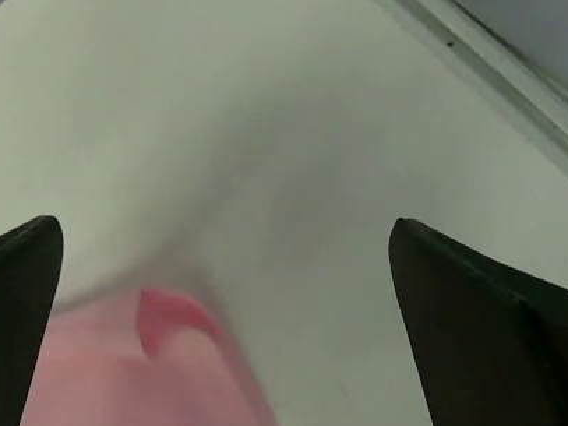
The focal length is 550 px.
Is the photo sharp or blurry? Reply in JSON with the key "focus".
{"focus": "blurry"}

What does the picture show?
A pink, soft-looking item lies on a pale surface between two dark gripper fingers, with a grey rail-like strip at the upper right.

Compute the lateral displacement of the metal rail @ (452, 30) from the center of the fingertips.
right by 5.0 inches

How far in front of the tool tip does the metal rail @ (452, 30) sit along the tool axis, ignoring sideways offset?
6.3 inches

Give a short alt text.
Pink item between dark gripper fingers

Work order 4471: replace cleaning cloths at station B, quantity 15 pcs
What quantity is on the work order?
15 pcs

